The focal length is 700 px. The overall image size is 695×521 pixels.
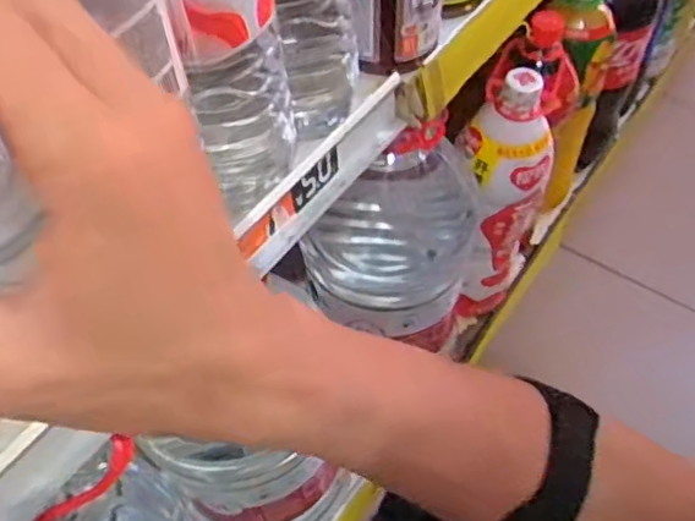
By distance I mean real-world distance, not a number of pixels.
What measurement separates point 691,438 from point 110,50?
47.65 inches

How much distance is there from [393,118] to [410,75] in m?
0.030

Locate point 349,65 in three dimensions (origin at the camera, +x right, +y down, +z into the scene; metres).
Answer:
(0.001, -0.117, 0.416)

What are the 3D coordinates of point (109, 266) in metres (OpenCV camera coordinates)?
(-0.057, 0.001, 0.166)

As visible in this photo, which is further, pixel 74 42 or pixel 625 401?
pixel 625 401

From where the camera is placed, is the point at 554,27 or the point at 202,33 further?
the point at 554,27

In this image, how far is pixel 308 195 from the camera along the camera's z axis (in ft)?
1.376

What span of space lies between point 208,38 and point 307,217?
0.143 meters

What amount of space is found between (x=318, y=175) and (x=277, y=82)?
0.074 meters

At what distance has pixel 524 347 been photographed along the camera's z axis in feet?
4.191

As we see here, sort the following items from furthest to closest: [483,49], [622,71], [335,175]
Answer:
1. [622,71]
2. [483,49]
3. [335,175]

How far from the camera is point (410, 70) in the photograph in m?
0.455

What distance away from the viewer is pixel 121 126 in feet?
0.547

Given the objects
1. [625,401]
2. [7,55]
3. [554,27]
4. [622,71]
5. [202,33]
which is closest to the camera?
[7,55]

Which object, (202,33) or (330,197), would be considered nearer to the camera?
(202,33)

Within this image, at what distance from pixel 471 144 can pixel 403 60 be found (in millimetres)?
187

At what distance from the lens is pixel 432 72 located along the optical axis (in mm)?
454

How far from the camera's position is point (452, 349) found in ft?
2.539

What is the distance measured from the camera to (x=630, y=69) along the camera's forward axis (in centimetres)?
82.8

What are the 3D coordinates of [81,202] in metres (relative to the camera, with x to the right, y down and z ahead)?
(-0.062, -0.013, 0.161)

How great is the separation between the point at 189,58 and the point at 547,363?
108.9 cm

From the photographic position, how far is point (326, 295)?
2.022ft

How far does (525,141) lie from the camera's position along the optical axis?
0.600 m
